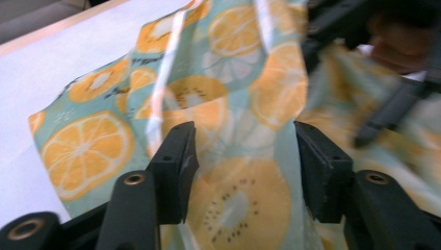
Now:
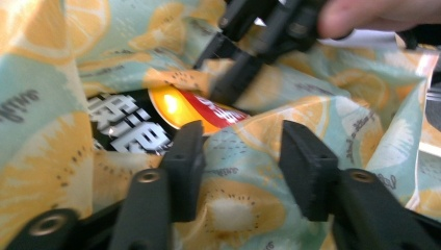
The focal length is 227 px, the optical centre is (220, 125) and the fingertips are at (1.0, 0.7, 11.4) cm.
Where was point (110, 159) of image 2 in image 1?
[246, 123]
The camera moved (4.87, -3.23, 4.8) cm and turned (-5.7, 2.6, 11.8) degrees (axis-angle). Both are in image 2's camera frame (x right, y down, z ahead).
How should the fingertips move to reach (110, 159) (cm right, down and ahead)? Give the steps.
In image 1: (246, 123)
Lens distortion: small
With the camera's turn undone = (246, 123) rotated by (5.7, -2.6, -11.8) degrees = (233, 96)
Disparity in x = 233 - 110 = 123 px
Pixels from centre = 233 - 220 = 13 px
Depth = (focal length * move right - pixels from centre * move ahead) / disparity = (227 * 4.87 - 13 * 4.8) / 123 = (1105.49 - 62.4) / 123 = 1043.09 / 123 = 8.5 cm
Right of the camera = (x - centre x) * depth / focal length = (110 - 220) * 8.5 / 227 = -4.1 cm
Down from the camera = (y - centre y) * depth / focal length = (159 - 125) * 8.5 / 227 = 1.3 cm
From the fingertips = (right, down, depth) - fingertips = (-4.1, 1.3, 8.5) - (1.0, 0.7, 11.4) = (-5.1, 0.6, -2.9) cm
Between the fingers? no
